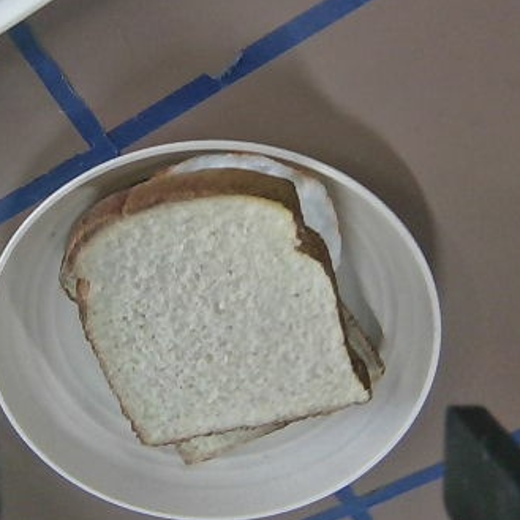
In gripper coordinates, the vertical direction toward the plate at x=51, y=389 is down.
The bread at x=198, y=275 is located 12 cm from the end effector's fingertips.
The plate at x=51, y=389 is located 21 cm from the end effector's fingertips.
